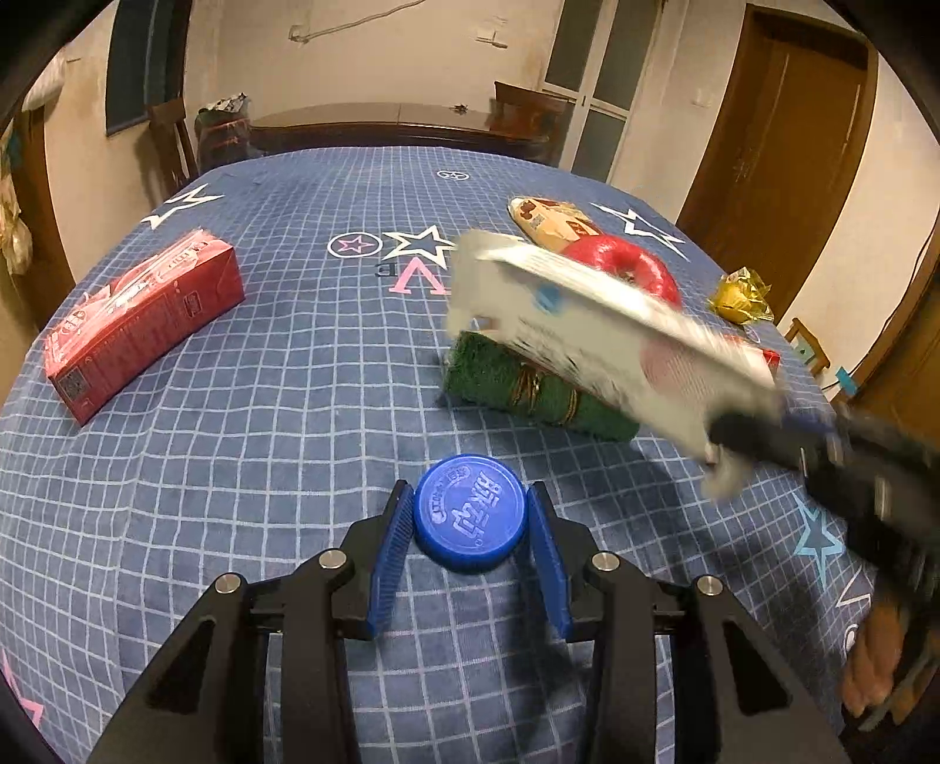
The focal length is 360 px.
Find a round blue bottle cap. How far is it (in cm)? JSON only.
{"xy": [470, 517], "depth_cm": 11.0}
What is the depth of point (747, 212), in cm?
128.0
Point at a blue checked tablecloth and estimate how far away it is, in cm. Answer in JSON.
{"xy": [306, 422], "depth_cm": 13.6}
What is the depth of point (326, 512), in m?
0.115
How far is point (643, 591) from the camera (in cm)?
6.4
